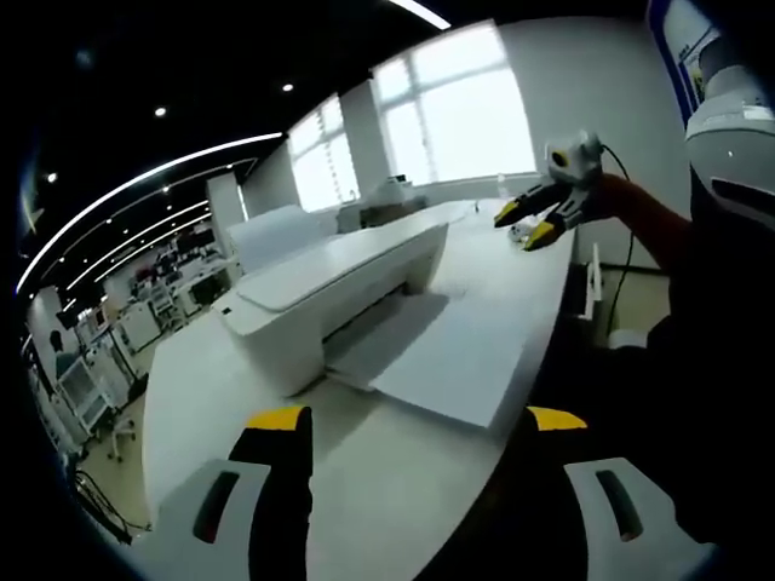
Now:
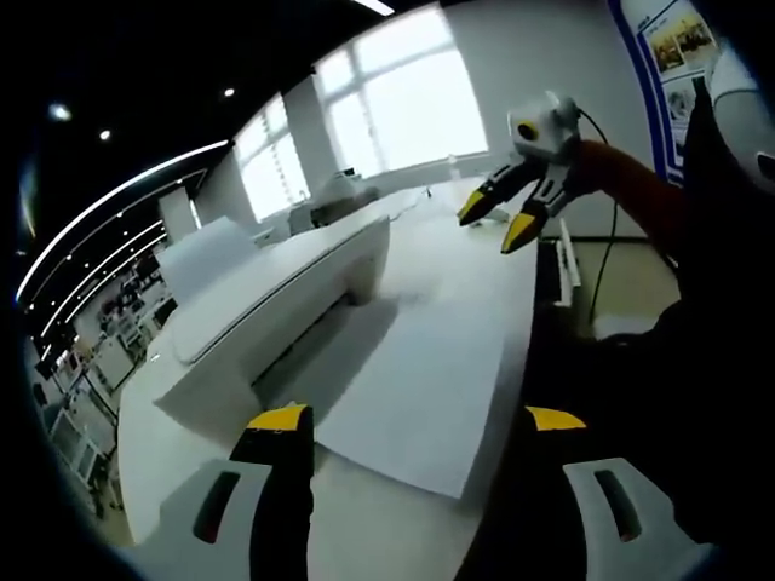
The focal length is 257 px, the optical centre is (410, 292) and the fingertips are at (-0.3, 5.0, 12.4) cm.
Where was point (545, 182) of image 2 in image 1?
[567, 201]
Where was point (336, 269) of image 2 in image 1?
[404, 259]
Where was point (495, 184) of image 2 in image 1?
[528, 198]
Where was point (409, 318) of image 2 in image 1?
[456, 310]
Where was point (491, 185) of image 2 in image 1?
[524, 199]
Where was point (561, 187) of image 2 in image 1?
[579, 206]
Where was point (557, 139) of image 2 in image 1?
[582, 169]
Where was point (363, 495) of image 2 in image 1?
[406, 435]
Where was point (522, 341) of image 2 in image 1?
[545, 337]
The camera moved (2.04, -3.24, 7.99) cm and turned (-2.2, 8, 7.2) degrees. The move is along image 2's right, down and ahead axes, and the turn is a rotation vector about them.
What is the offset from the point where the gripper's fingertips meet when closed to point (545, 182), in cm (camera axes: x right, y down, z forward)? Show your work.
In image 1: (567, 201)
Lens distortion: too large to triangulate
Estimated depth ≈ 21.8 cm
Right of the camera ≈ 13.8 cm
Down from the camera ≈ -11.3 cm
From the fingertips = (right, down, depth) − fingertips = (13.8, -11.3, 21.8) − (-0.3, 5.0, 12.4) = (14.1, -16.3, 9.4) cm
Would closing now pinch that exact spot? no
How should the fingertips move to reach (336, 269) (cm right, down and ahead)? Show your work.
In image 1: (404, 259)
Lens distortion: too large to triangulate
Estimated depth ≈ 31.4 cm
Right of the camera ≈ -9.5 cm
Down from the camera ≈ -3.0 cm
From the fingertips = (right, down, depth) − fingertips = (-9.5, -3.0, 31.4) − (-0.3, 5.0, 12.4) = (-9.2, -8.0, 19.0) cm
Would closing now pinch that exact spot? no
